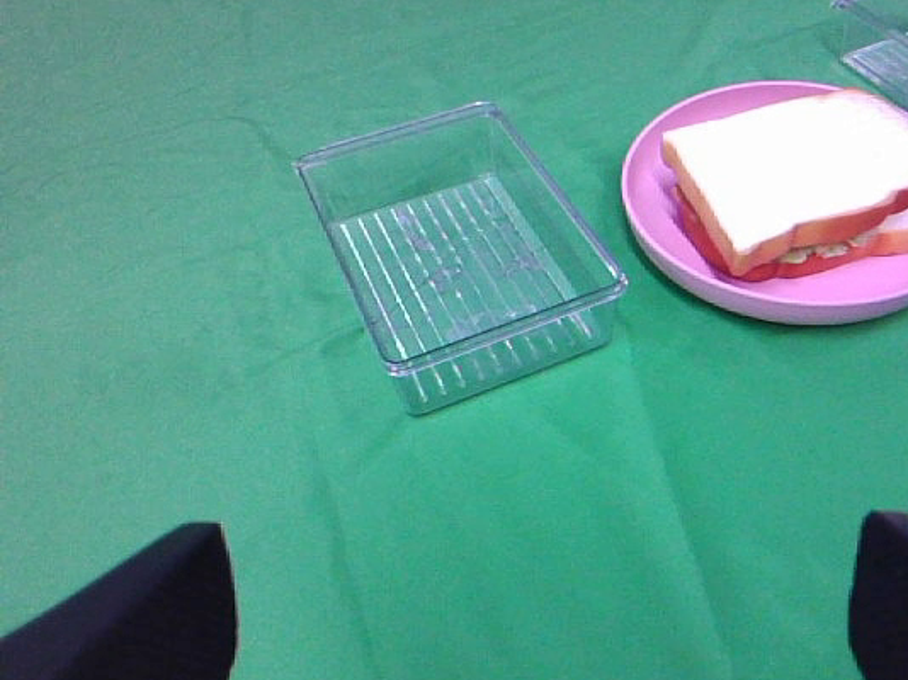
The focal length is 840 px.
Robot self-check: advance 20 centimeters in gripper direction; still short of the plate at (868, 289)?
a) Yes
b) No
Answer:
a) Yes
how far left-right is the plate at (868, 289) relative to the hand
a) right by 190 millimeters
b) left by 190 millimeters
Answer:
a) right by 190 millimeters
